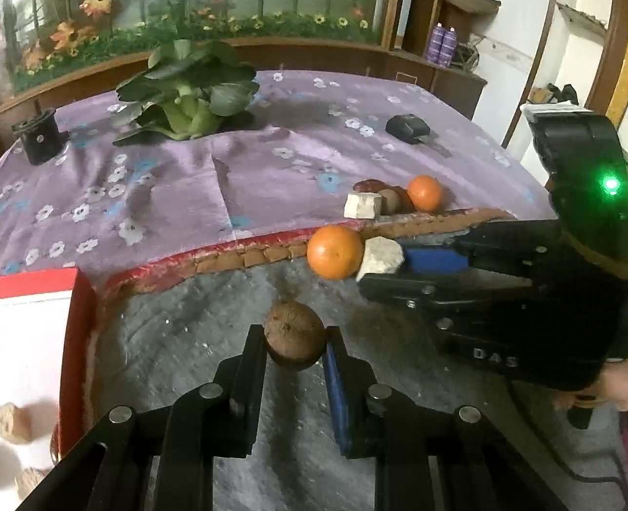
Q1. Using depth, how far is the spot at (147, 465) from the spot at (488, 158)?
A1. 49.0 cm

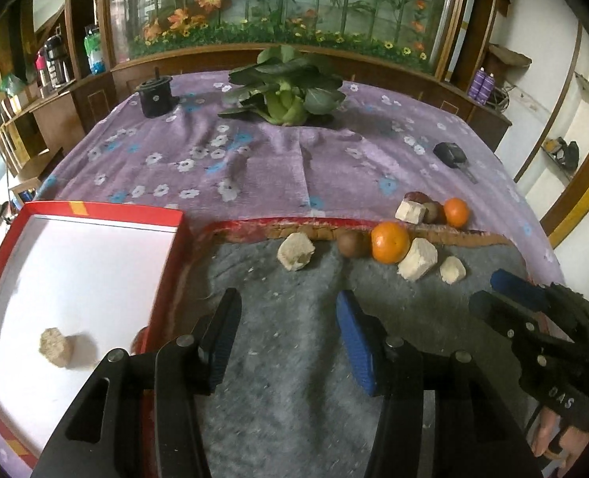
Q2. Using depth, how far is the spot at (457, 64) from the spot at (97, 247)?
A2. 185.0 cm

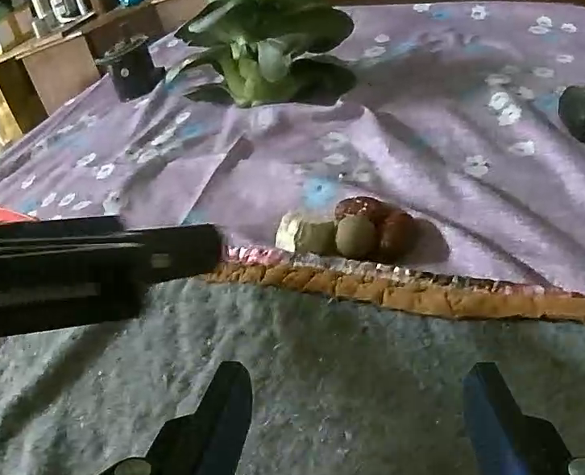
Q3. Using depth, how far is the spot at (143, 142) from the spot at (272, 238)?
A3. 23.8 cm

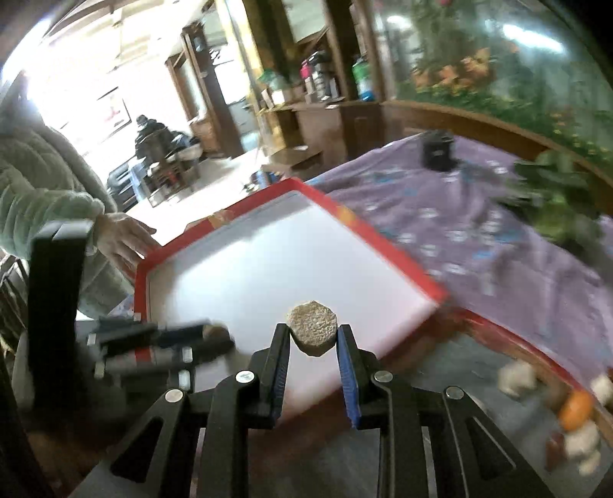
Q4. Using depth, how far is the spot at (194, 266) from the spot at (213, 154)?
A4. 410.1 cm

